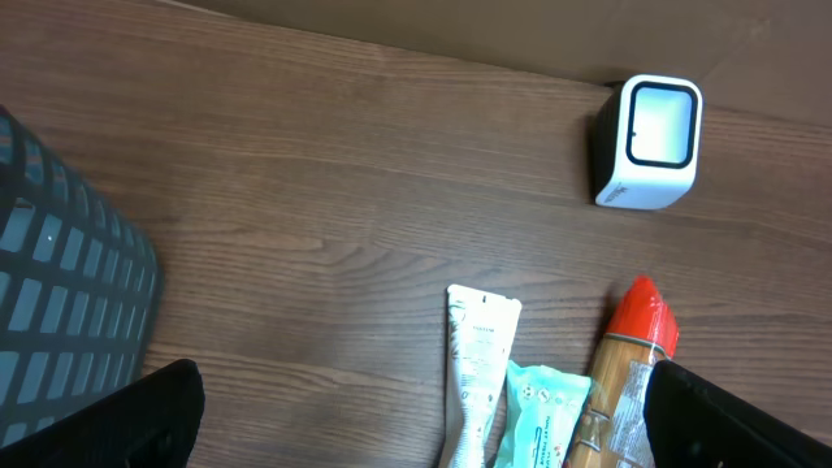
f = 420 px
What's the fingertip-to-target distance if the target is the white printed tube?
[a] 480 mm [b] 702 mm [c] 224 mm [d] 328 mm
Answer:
d
